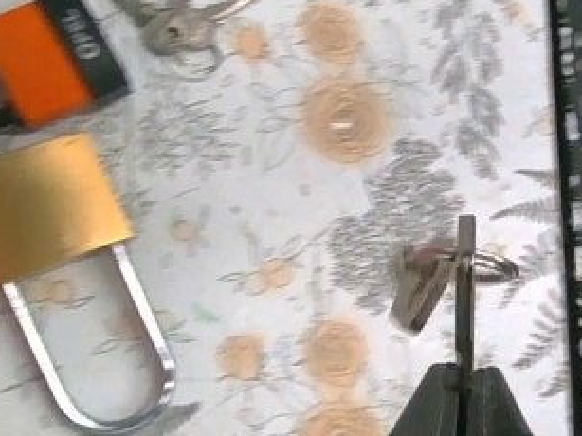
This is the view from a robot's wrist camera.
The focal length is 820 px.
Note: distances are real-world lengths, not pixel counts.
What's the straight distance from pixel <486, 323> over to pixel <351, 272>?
6.8 cm

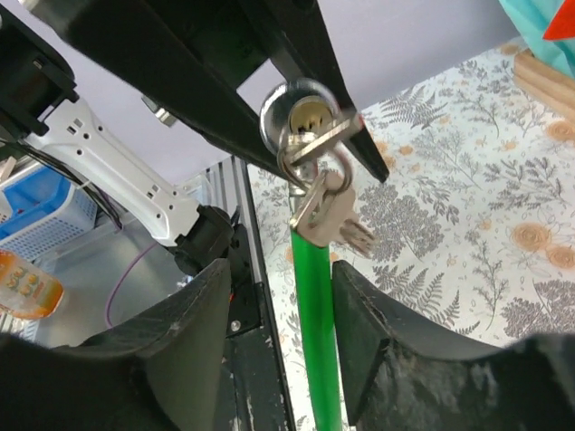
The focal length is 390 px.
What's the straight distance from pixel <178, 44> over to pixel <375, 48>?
69.0 cm

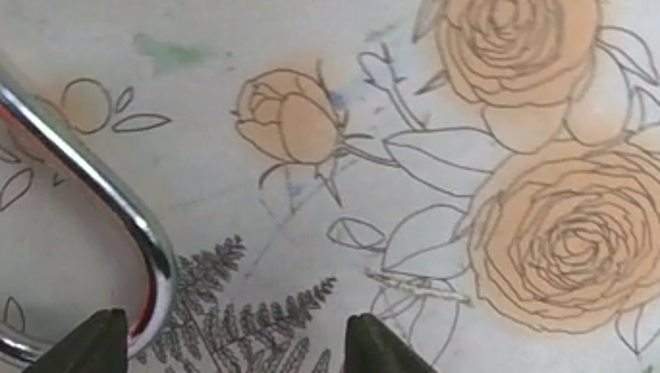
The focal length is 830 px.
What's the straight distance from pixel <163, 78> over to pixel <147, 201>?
2.4 cm

